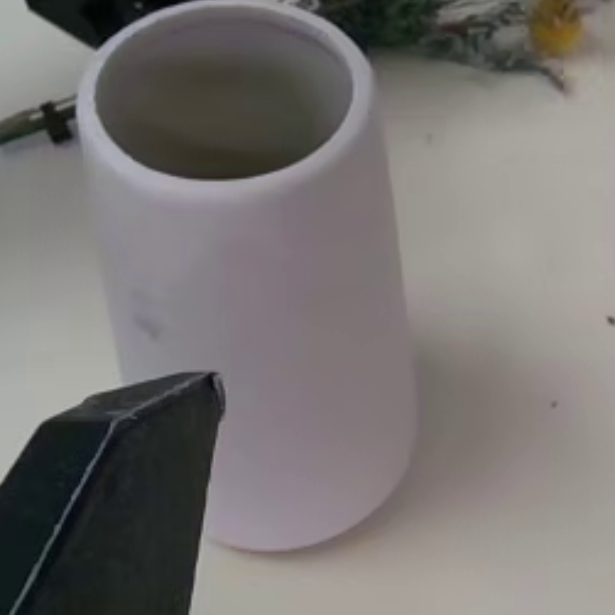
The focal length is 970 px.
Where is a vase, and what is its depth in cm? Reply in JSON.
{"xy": [219, 273], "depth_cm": 18.8}
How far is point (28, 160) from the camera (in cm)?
35.3
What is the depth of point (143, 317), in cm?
20.4
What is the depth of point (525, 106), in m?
0.40
